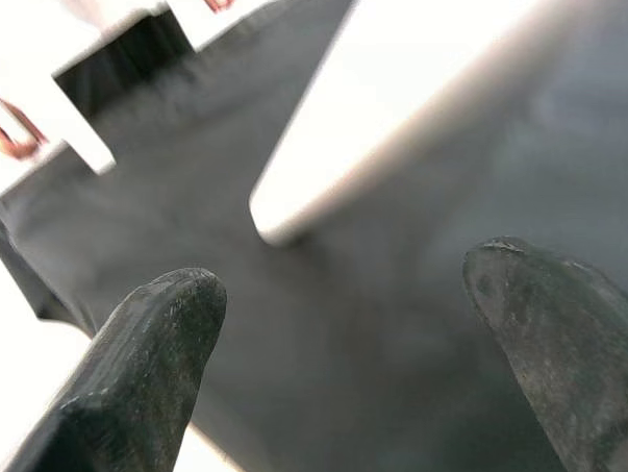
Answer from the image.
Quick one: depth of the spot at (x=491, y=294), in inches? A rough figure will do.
4 in from the camera.
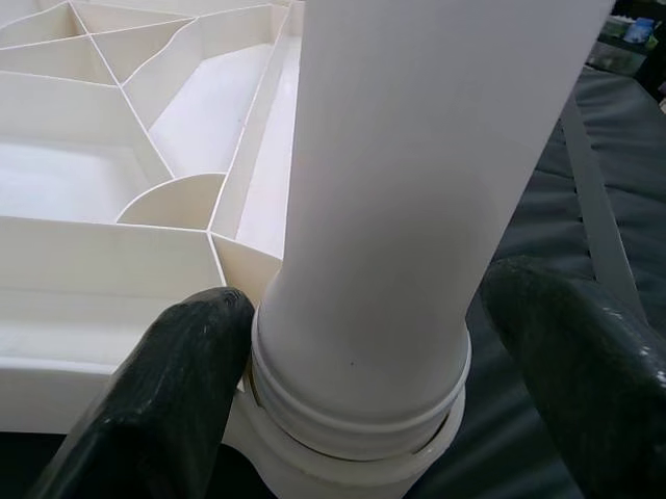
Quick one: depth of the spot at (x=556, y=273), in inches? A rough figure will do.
3 in from the camera.
